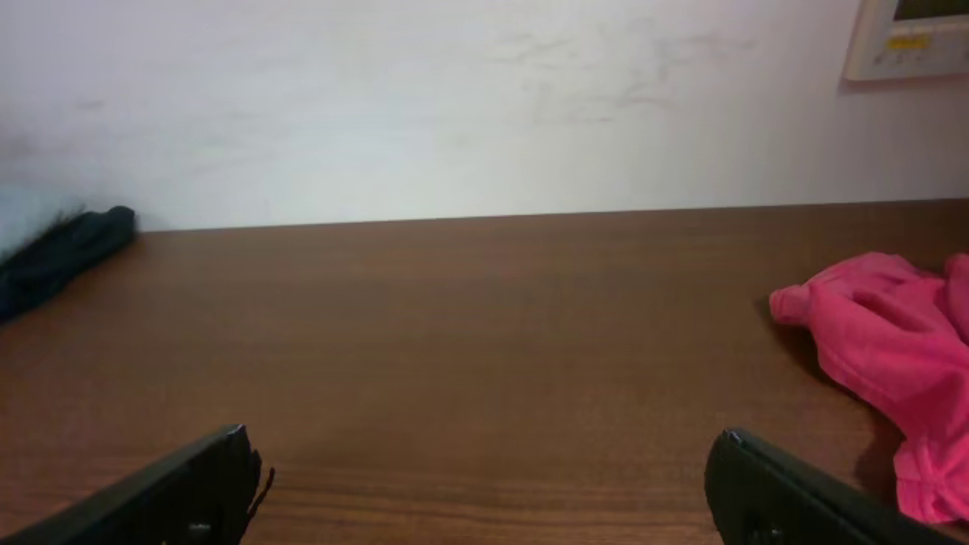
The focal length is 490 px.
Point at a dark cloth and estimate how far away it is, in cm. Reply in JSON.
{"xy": [76, 247], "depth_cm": 57.6}
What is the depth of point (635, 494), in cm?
26.9
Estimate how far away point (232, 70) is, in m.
0.57
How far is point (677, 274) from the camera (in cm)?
46.1
